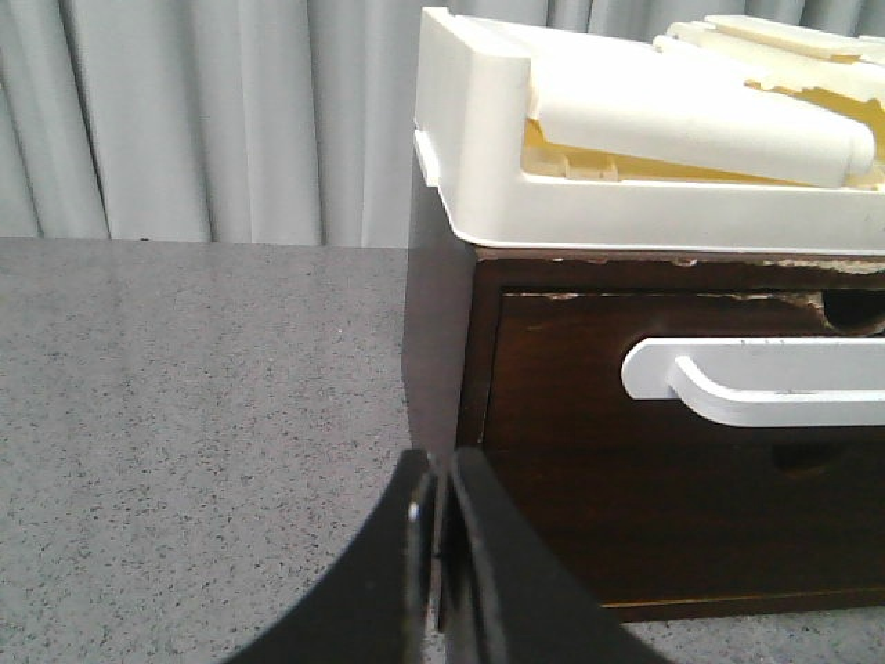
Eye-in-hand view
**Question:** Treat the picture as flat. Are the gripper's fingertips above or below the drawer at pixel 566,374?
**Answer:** below

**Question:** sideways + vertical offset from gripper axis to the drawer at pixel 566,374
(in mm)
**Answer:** right: 55 millimeters; down: 57 millimeters

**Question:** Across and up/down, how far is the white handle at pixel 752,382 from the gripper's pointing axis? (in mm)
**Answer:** right: 135 millimeters; down: 62 millimeters

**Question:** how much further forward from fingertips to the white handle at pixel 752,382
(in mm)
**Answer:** 163 millimeters

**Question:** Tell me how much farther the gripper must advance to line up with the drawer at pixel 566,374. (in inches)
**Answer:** 6.4 inches

